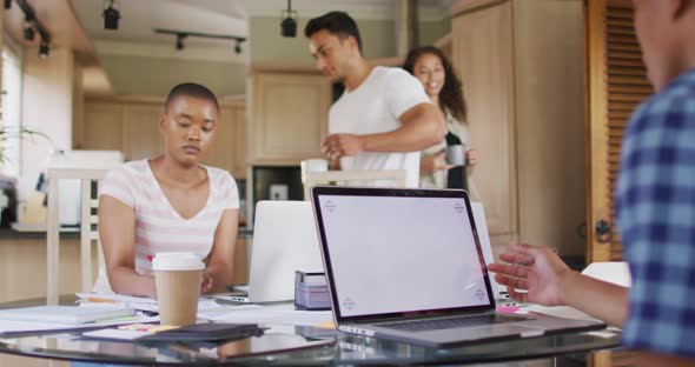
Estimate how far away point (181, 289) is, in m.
1.19
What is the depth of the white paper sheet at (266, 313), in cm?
133.3
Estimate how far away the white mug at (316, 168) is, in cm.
285.0
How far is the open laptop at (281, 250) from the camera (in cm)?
159.3
